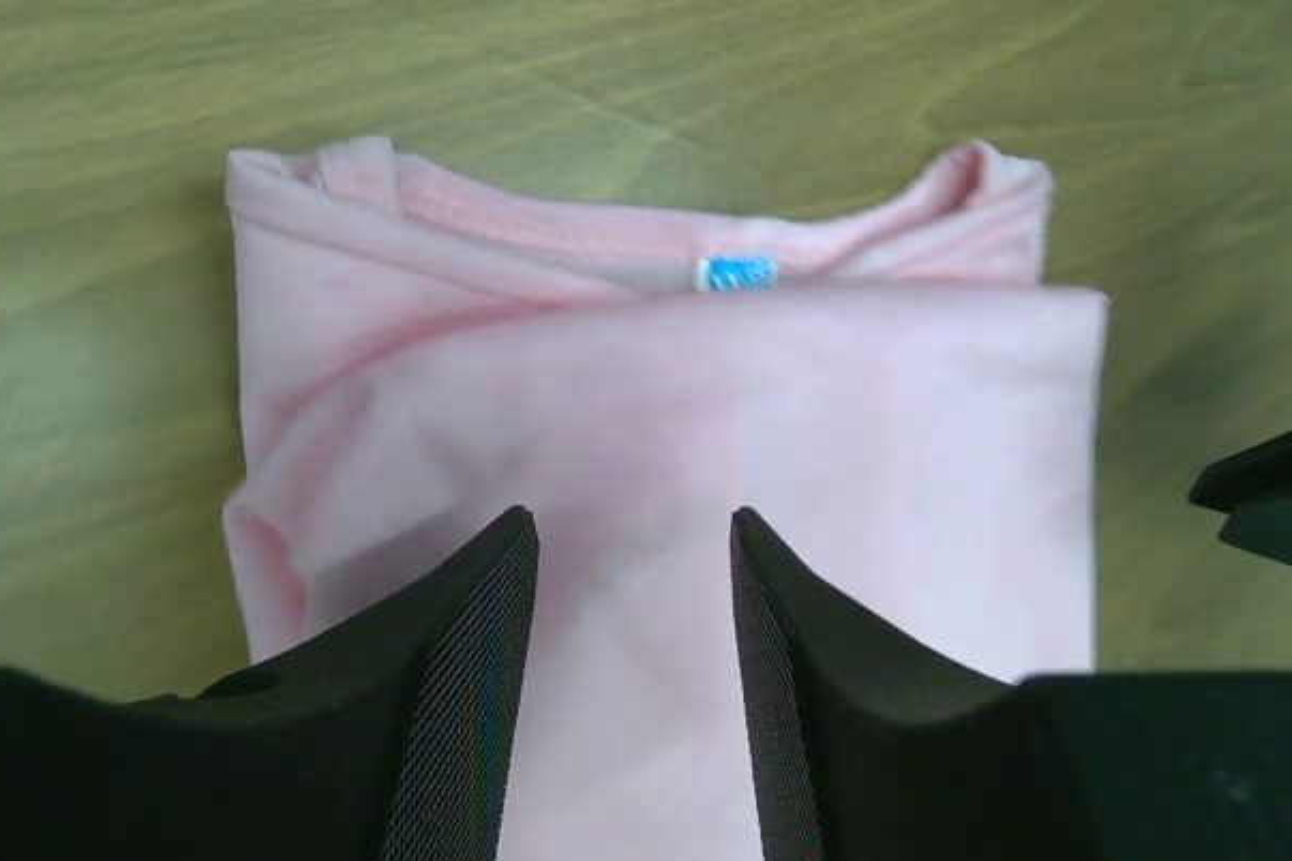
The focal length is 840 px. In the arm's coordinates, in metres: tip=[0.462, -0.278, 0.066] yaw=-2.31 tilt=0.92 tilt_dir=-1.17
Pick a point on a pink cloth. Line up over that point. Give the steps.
Pink cloth: at (466, 348)
Spot straight below the gripper: (557, 488)
Gap right in the picture: about -0.019 m
Gap up in the picture: about 0.030 m
Picture right, in the arm's axes = (cos(yaw), sin(yaw)) = (cos(-2.31), sin(-2.31)) = (-0.674, -0.739)
Picture up, in the arm's axes = (-sin(yaw), cos(yaw)) = (0.739, -0.674)
Move = gap right * picture right + gap up * picture up = -0.019 * (-0.674, -0.739) + 0.030 * (0.739, -0.674) = (0.035, -0.006) m
Target = tip + move = (0.462, -0.278) + (0.035, -0.006) = (0.497, -0.284) m
Length of the move = sqrt(0.035^2 + (-0.006)^2) = 0.036 m
Lined up to begin with (within 0.02 m)? 0.036 >= 0.02, so no
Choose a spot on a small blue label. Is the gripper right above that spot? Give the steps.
Small blue label: at (716, 273)
Spot straight below the gripper: (557, 488)
Gap right in the picture: about 0.048 m
Gap up in the picture: about 0.049 m
Picture right, in the arm's axes = (cos(yaw), sin(yaw)) = (cos(-2.31), sin(-2.31)) = (-0.674, -0.739)
Picture up, in the arm's axes = (-sin(yaw), cos(yaw)) = (0.739, -0.674)
Move = gap right * picture right + gap up * picture up = 0.048 * (-0.674, -0.739) + 0.049 * (0.739, -0.674) = (0.004, -0.068) m
Target = tip + move = (0.462, -0.278) + (0.004, -0.068) = (0.466, -0.346) m
Length of the move = sqrt(0.004^2 + (-0.068)^2) = 0.068 m
Lined up (within 0.02 m)? 0.068 >= 0.02, so no
